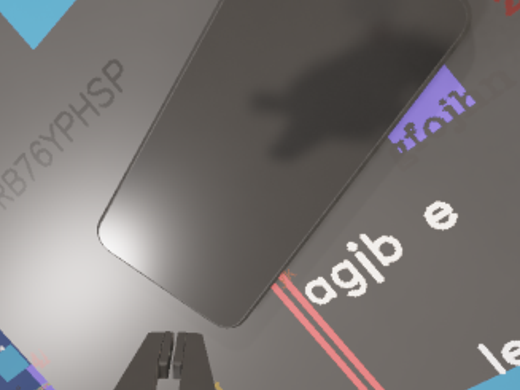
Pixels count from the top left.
the phone @ (279, 107) vertical misalignment, end effector frame - 5.1 centimeters up
the phone @ (279, 107) left-right relation to gripper - right
gripper lateral delta to the spot at pixel (344, 330) - 6.2 centimeters to the right
